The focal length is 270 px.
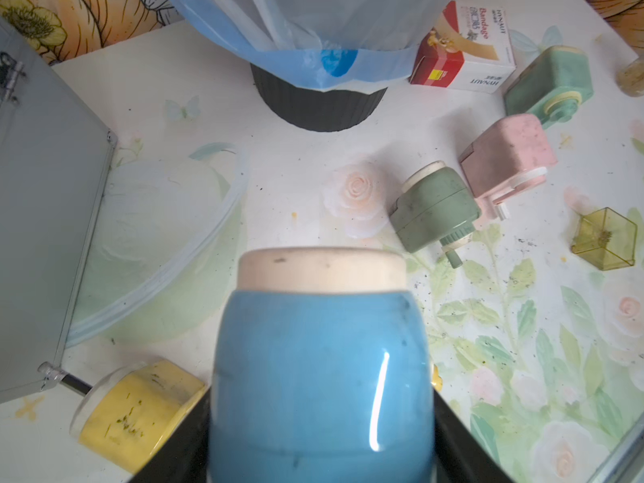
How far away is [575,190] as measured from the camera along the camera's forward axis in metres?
0.38

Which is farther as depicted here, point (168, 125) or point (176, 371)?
point (168, 125)

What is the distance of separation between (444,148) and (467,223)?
0.16 m

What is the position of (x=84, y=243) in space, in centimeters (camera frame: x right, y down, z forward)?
(-24.4, 0.1, 28.0)

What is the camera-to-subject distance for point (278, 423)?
5.8 centimetres

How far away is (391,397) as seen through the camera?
62 millimetres

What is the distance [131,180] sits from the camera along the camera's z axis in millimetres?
311

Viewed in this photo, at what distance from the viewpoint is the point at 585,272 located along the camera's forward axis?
0.35 metres

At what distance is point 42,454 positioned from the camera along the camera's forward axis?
0.24 meters

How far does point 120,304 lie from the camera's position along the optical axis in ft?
0.92

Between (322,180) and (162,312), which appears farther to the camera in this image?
(322,180)

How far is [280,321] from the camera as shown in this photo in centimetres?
6.1

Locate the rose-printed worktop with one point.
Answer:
[279, 137]

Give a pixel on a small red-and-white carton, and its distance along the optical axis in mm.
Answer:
(462, 45), 360 mm

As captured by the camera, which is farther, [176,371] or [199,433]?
[176,371]

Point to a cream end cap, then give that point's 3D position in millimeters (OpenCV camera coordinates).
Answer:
[322, 271], at (0, 7, 65)

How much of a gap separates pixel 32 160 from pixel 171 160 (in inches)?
4.76

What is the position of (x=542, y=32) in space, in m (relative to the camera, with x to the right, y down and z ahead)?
(0.373, -0.331, 0.447)

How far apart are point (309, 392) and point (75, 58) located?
48.9 centimetres

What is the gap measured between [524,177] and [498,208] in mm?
53
